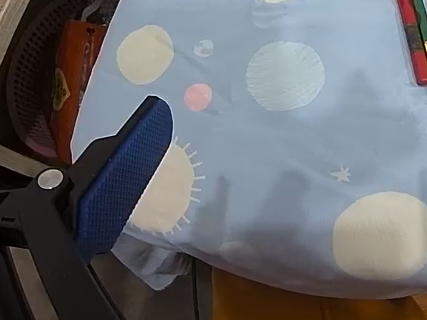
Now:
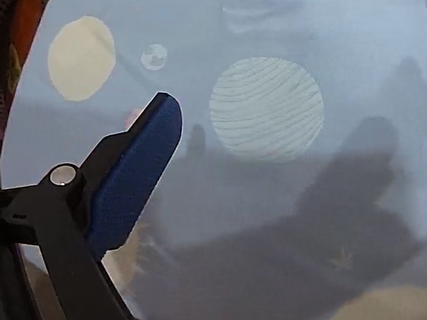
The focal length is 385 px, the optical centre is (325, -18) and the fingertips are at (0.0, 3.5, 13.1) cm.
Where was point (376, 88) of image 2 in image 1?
[359, 54]
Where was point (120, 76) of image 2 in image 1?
[179, 63]
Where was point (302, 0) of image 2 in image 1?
[307, 4]
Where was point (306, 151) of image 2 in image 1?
[313, 99]
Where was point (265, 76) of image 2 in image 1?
[283, 54]
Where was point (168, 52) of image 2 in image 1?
[214, 44]
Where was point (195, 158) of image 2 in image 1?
[236, 109]
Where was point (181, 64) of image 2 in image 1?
[223, 51]
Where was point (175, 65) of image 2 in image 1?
[219, 52]
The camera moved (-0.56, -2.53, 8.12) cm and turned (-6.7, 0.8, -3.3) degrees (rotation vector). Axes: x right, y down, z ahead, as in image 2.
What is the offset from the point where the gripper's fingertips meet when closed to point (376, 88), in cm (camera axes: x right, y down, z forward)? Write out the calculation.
Match in image 1: (359, 54)
Lens distortion: small
With the camera's turn undone = (359, 54) rotated by (6.7, -0.8, 3.3) degrees = (350, 10)
Parallax in y = 10 − 88 = -78 px
Pixels from centre = 10 − (-18) = 28 px
Depth = (focal length × move down − pixels from centre × move ahead) ÷ parallax = (385 × (-2.53) − 28 × 8.12) ÷ (-78) = (-974.05 − 227.36) ÷ (-78) = -1201.41 ÷ (-78) = 15.4 cm
Right of the camera ≈ 2.1 cm
Down from the camera ≈ 4.4 cm
Offset = (right, down, depth) − fingertips = (2.1, 4.4, 15.4) − (0.0, 3.5, 13.1) = (2.1, 0.9, 2.3) cm
If I closed now, would that point be between the fingertips? no
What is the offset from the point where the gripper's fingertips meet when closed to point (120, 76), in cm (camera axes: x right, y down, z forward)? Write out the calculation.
Match in image 1: (179, 63)
Lens distortion: too large to triangulate
Depth ≈ 16.2 cm
Right of the camera ≈ -9.9 cm
Down from the camera ≈ 4.5 cm
Offset = (right, down, depth) − fingertips = (-9.9, 4.5, 16.2) − (0.0, 3.5, 13.1) = (-9.9, 1.0, 3.1) cm
If I closed now, would that point be between the fingertips? no
